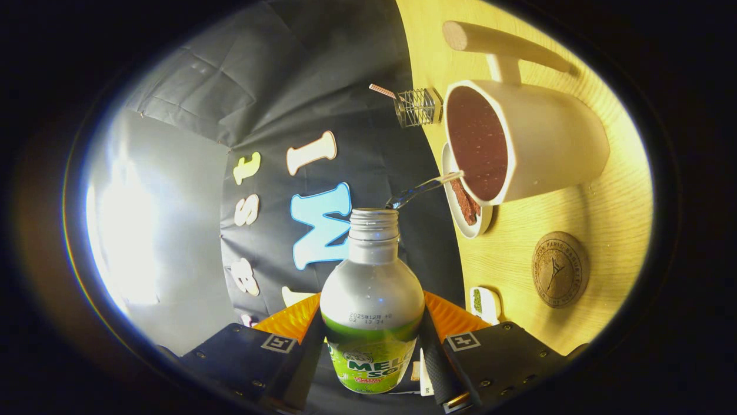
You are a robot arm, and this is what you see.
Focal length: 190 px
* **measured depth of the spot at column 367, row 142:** 28.2 in
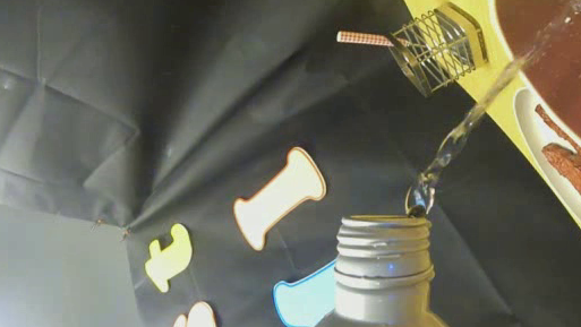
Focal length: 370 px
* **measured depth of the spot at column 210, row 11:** 31.4 in
